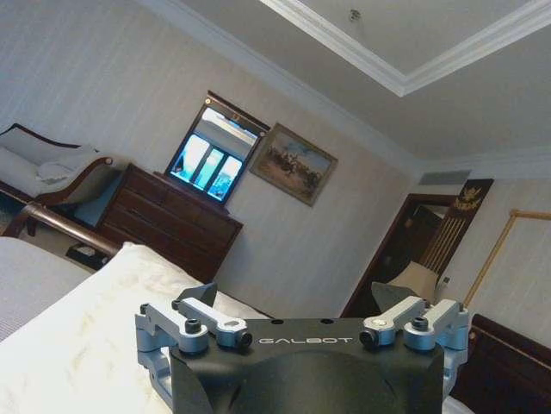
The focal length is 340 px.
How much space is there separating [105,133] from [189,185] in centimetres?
95.7

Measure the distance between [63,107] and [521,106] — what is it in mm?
3820

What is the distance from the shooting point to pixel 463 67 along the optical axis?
6.951 feet

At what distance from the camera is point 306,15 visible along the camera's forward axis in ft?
8.484

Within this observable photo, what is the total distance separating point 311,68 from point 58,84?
242.0 cm

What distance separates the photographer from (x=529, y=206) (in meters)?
2.341

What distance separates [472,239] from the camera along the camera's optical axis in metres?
2.665

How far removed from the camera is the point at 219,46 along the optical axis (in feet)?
11.329

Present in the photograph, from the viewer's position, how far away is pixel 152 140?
3.421m

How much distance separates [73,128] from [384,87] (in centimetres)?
292.5

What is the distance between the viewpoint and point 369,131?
3.783 m

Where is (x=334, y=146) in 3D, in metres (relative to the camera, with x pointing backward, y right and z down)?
(-3.748, 0.642, -0.715)

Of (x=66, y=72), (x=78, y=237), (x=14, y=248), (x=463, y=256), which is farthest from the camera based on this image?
(x=66, y=72)

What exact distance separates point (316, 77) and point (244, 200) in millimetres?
1433

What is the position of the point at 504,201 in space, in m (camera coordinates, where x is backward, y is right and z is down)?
(-2.577, 1.746, -0.073)

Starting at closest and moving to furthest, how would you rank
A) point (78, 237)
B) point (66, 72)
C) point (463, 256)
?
point (78, 237) < point (463, 256) < point (66, 72)

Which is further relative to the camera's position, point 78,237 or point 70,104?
point 70,104

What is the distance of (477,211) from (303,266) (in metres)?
1.800

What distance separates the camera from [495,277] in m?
2.299

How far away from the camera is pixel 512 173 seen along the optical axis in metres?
2.635

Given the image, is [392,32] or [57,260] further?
[392,32]

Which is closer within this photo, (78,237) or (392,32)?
(78,237)

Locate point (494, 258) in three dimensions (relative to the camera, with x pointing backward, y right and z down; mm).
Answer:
(-2383, 1547, 335)
